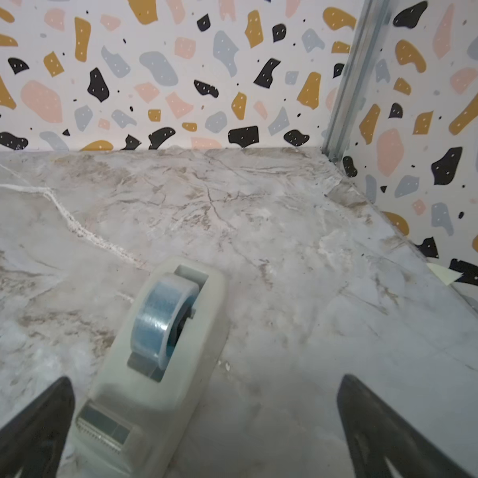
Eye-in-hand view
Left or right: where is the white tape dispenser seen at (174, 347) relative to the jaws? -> left
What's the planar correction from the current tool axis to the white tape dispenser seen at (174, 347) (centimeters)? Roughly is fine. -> left 2 and down 3
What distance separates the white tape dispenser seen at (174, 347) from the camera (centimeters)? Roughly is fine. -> 15
